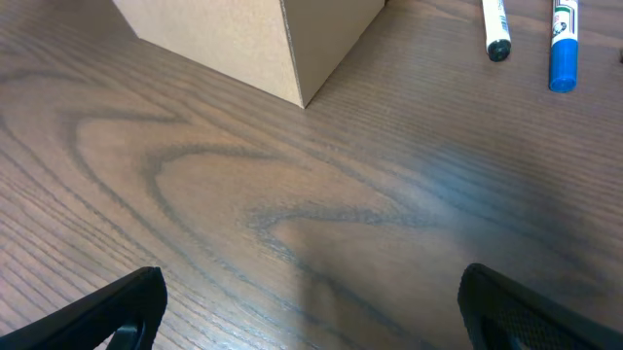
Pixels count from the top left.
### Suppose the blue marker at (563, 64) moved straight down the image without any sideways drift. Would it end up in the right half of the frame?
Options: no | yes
yes

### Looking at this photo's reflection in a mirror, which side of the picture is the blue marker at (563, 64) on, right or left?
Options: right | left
left

